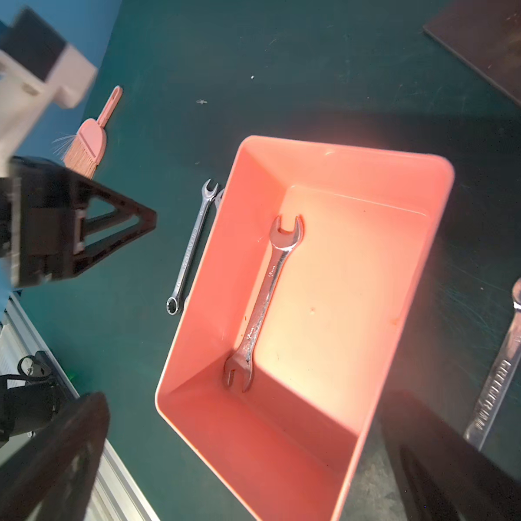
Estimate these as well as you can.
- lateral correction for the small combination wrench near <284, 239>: right
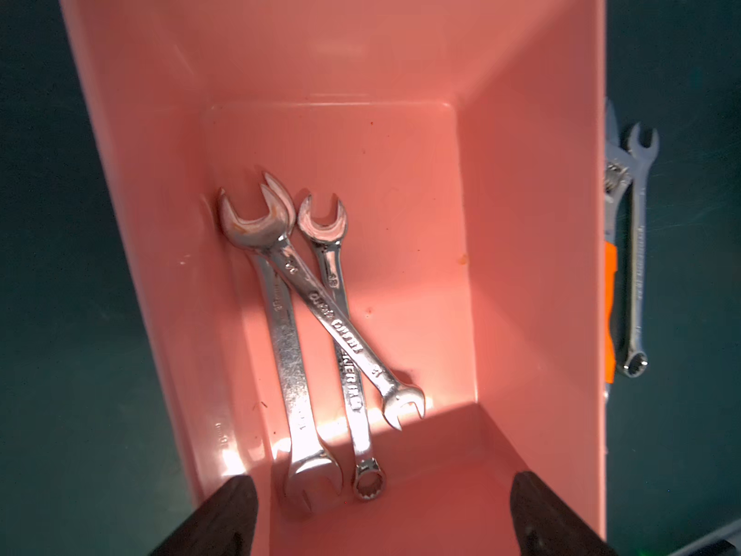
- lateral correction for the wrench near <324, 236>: left
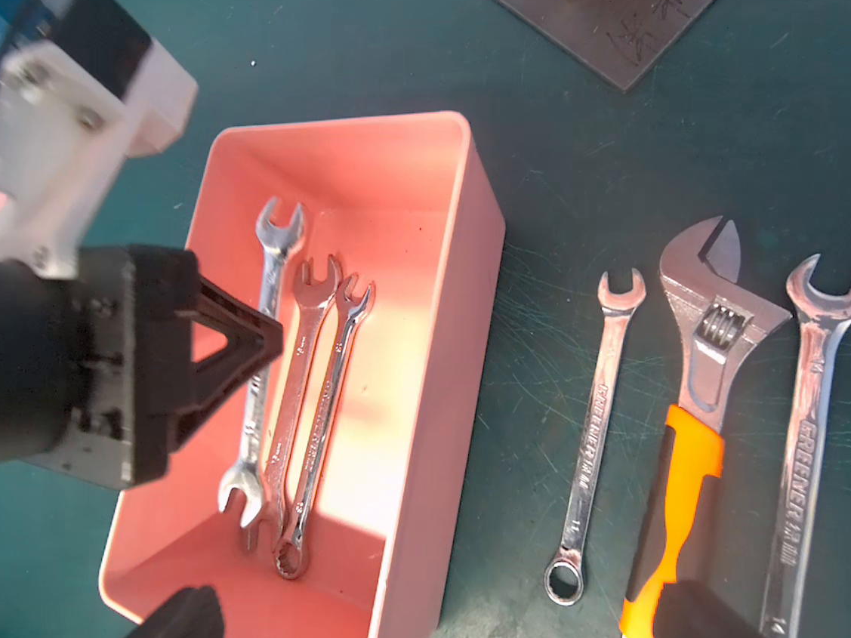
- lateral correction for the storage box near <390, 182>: left
